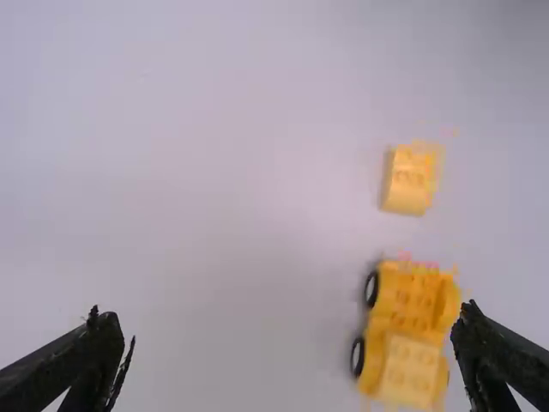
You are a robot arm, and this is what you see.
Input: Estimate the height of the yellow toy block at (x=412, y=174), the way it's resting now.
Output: 0.9 in
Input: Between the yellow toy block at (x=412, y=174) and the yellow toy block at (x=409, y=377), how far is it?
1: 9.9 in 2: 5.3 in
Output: 2
